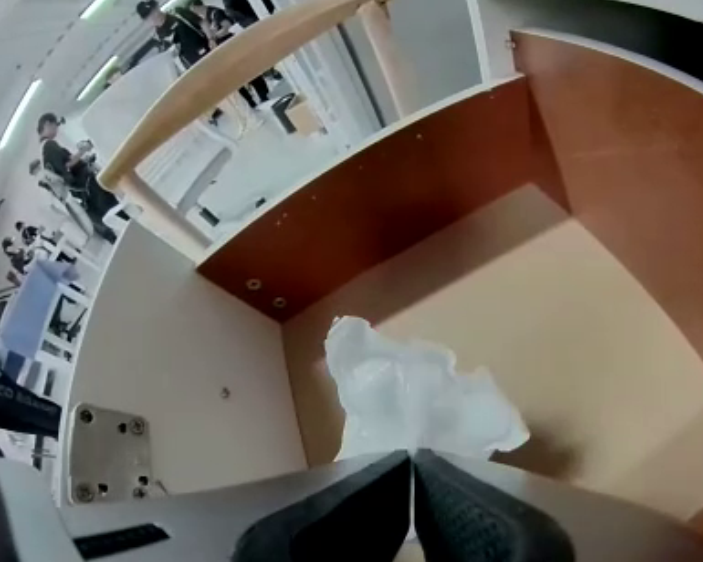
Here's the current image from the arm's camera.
How much depth separates the open drawer at (629,309) from the spot at (327,143)? A rough figure will do.
1574 millimeters.
Next, the distance between the open drawer at (629,309) and the crumpled white paper at (419,389). A rough figure will do.
153 millimeters.
nearer the camera? the spot at (539,354) or the crumpled white paper at (419,389)
The crumpled white paper at (419,389).
Please determine how far apart the spot at (594,333) and the spot at (386,121) are. A rough figure will do.
587 millimeters.
the spot at (594,333) or the spot at (386,121) nearer to camera
The spot at (594,333).
Tell me the distance from the camera to the spot at (534,130). A rough figure will do.
171 millimeters.
Could you work out the distance between the spot at (607,283) and the spot at (539,354)? A rough figure will do.
73 millimeters.
